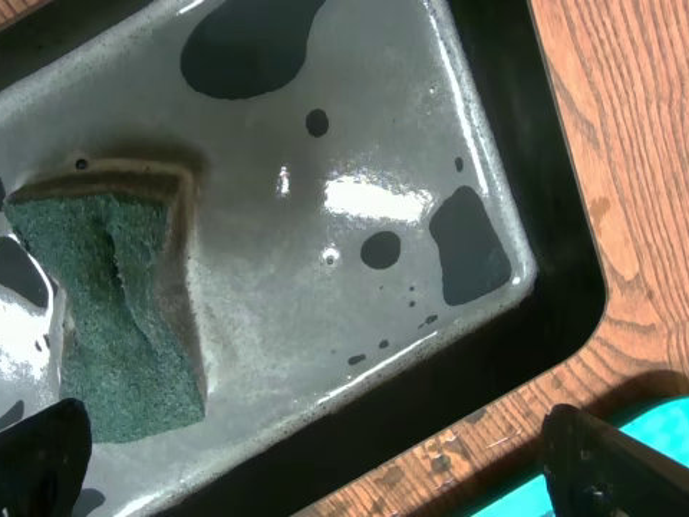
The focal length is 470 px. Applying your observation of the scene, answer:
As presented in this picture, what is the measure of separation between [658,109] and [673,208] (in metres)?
0.051

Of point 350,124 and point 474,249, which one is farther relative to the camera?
point 474,249

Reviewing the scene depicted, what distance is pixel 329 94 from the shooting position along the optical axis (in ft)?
0.534

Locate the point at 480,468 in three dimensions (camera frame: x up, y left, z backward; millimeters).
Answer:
(-117, -75, -262)

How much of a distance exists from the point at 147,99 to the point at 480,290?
153mm

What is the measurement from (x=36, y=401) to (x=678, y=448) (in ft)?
1.155

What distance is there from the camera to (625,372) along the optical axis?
262mm

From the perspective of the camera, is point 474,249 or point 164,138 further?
point 474,249

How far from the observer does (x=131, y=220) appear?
134 mm

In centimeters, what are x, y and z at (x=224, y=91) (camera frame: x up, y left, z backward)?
(5.6, 4.0, -15.4)

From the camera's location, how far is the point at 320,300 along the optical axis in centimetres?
19.2

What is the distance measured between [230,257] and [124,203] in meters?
0.050

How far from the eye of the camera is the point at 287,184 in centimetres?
17.1

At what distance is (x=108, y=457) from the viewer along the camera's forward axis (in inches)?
7.61

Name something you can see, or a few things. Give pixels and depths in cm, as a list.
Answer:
- black tray (530, 216): 19.3 cm
- green sponge (121, 323): 14.6 cm

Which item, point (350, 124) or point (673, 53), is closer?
point (350, 124)

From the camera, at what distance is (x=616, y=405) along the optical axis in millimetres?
271

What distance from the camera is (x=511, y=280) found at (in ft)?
0.693
